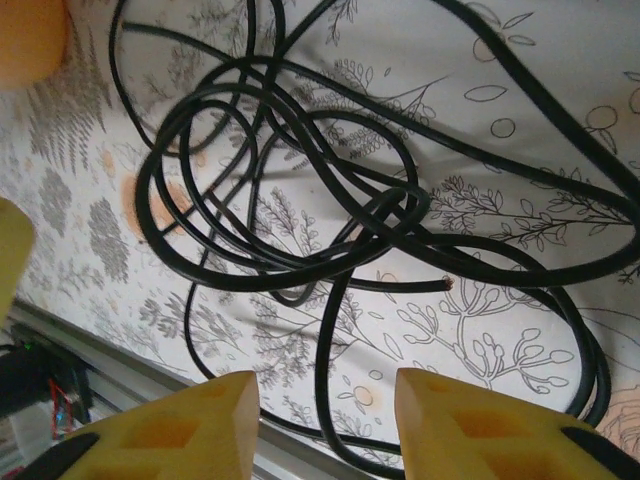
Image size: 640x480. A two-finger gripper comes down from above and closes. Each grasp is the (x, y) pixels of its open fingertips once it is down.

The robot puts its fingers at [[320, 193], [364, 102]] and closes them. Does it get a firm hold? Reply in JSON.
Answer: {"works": true}

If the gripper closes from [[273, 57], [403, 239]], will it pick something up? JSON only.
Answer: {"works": false, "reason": "blocked"}

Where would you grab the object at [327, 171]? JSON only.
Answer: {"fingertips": [[305, 165], [365, 111]]}

